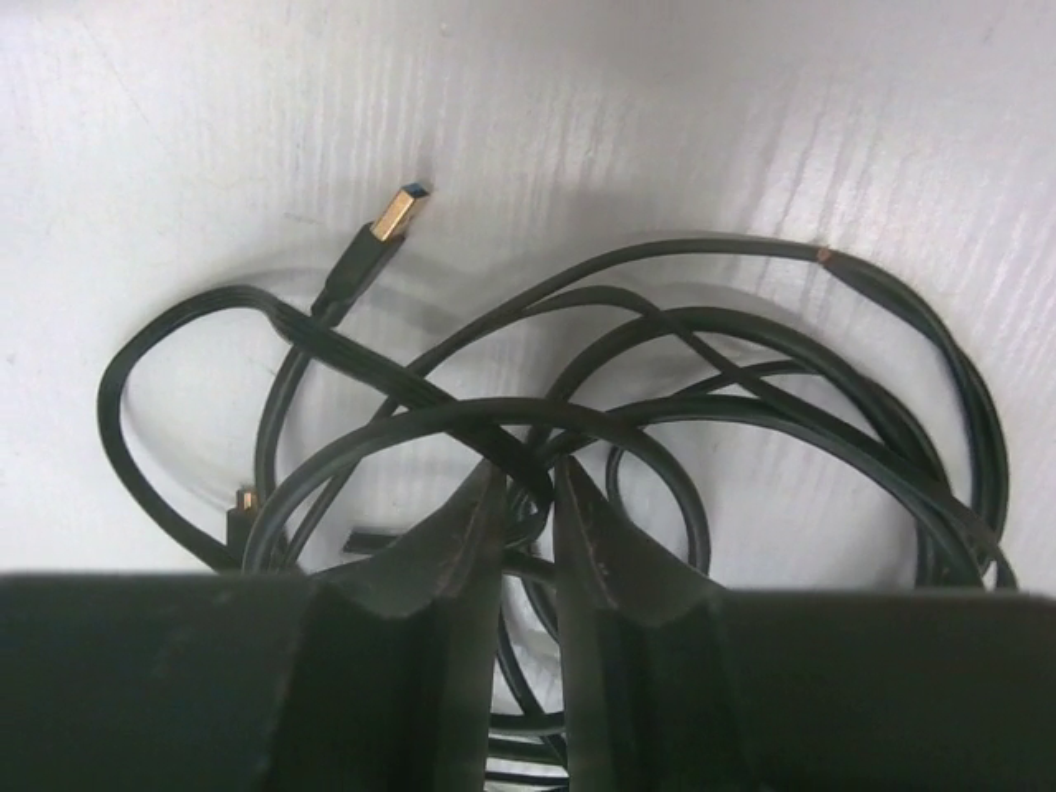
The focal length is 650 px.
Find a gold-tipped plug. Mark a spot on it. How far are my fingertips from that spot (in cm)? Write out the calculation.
Where the fingertips would meet: at (524, 480), depth ≈ 14.9 cm
Gold-tipped plug: at (413, 197), depth ≈ 14.4 cm
Ahead = object depth − fingertip depth = 14.4 − 14.9 = -0.5 cm
Right of the fingertips ≈ -2.5 cm
Down from the fingertips ≈ -6.4 cm
Distance = √(ahead² + right² + down²) = √((-0.5)² + (-2.5)² + (-6.4)²) = 6.9 cm
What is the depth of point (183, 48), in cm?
14.9
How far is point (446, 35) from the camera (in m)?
0.137
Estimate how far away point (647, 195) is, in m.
0.142
